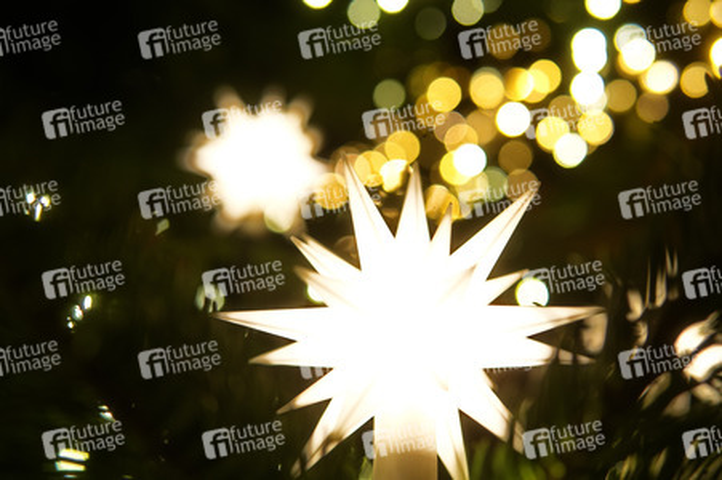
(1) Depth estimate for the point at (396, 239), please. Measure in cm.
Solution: About 66.3 cm
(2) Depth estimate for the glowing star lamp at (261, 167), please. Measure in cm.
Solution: About 85.2 cm
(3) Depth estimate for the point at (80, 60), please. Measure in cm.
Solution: About 80.4 cm
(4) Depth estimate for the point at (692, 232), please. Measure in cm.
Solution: About 70.6 cm
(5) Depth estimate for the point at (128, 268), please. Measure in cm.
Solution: About 70.6 cm
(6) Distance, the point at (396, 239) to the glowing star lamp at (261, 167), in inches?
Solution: About 8.9 in
